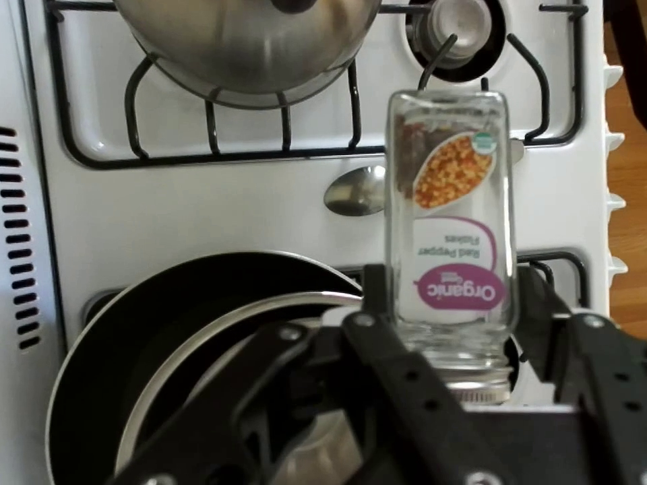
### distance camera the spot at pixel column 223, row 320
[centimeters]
It's 28.0 centimeters away.

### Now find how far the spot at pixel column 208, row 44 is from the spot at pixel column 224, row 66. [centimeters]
About 1.7 centimeters, straight-line.

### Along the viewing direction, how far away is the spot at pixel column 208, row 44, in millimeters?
I'd say 307 millimeters.

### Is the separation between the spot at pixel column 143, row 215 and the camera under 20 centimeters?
Nope

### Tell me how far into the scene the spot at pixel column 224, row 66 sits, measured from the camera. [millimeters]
About 319 millimeters from the camera.

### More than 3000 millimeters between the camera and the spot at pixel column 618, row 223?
Nope

